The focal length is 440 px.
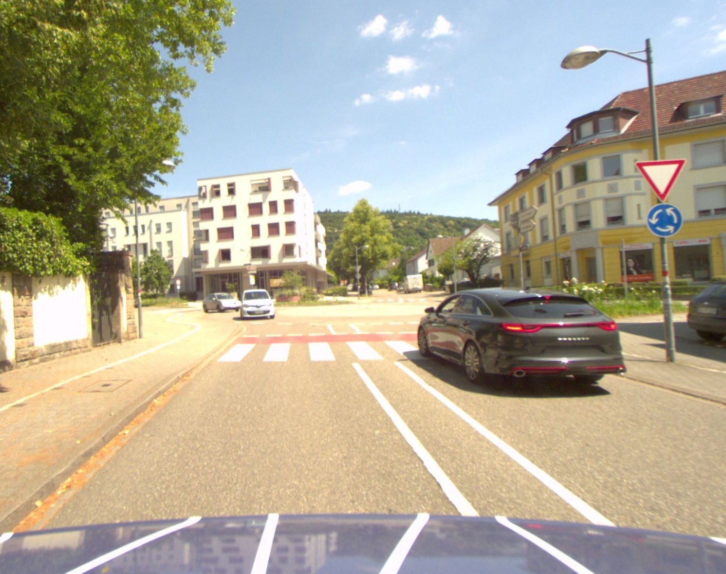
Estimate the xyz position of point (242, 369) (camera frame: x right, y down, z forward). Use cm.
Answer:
(-256, 171, 882)

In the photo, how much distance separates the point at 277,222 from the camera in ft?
188

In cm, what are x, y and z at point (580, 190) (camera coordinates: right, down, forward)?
(1551, -722, 3742)

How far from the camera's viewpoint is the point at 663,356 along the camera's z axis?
10.5 metres

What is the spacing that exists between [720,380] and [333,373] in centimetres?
608

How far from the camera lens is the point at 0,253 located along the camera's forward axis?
6.73 metres

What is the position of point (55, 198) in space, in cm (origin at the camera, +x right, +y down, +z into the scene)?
(-862, -250, 1094)

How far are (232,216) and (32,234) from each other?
51.0 meters

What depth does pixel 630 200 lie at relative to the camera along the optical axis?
35.9 metres

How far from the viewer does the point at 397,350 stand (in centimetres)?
1164

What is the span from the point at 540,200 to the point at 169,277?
1766 inches

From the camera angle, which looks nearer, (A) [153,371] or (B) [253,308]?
(A) [153,371]

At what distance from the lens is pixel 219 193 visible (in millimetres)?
62302

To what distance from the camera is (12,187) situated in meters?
11.0

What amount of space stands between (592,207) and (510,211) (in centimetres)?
1651

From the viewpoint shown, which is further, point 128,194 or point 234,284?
point 234,284

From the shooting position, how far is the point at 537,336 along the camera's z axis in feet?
19.5

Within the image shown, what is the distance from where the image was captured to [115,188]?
11.8 m

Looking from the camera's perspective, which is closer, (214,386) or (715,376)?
(214,386)

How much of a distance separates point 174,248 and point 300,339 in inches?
2246

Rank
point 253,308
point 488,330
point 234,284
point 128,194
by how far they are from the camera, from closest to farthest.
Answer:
point 488,330 → point 128,194 → point 253,308 → point 234,284

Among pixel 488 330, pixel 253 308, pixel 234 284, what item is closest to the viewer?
pixel 488 330

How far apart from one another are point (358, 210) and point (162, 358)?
52.7 m
